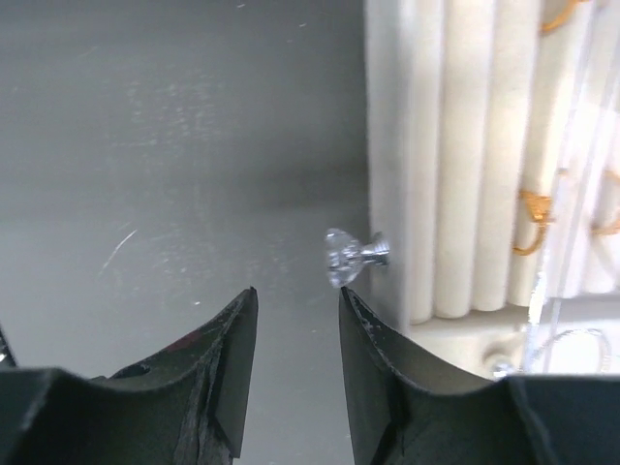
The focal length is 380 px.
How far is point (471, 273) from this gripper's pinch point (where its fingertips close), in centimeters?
7.0

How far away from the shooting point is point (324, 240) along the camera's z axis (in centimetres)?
20.9

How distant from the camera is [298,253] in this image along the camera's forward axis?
20.9 cm

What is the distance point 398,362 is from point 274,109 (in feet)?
0.457

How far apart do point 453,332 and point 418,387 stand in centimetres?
11.2

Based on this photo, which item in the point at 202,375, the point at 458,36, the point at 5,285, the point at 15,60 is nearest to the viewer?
the point at 202,375

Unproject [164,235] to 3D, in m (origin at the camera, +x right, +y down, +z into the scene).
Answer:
(-0.074, 0.000, 0.193)

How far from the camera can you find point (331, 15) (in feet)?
0.552

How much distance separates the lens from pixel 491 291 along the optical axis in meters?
0.159

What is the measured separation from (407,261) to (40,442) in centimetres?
13.2

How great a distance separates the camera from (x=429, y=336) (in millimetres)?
151

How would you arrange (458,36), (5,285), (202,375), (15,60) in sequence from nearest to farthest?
1. (202,375)
2. (458,36)
3. (15,60)
4. (5,285)

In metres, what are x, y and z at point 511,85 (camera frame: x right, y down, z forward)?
(0.074, -0.055, 0.137)

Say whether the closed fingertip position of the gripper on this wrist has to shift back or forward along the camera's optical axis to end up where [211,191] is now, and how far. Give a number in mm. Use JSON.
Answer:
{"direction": "forward", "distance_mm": 39}

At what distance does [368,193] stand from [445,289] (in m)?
0.070

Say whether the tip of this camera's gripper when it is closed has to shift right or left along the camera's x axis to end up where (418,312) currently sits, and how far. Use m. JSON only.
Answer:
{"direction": "right", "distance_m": 0.048}

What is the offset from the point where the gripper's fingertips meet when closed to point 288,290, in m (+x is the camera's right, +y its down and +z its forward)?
(-0.009, 0.011, 0.067)

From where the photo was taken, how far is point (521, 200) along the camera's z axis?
5.93 inches

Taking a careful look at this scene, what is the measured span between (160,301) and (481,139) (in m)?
0.175

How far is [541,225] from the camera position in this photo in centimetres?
15.2

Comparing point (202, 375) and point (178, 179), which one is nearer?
point (202, 375)

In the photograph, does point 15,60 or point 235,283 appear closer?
point 15,60

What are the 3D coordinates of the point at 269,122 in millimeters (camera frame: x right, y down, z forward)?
(-19, -54, 181)

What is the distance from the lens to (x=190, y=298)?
20.8cm

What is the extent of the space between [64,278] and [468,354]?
19.5 centimetres

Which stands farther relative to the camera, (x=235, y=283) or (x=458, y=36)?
(x=235, y=283)

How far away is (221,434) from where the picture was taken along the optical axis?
0.261 feet
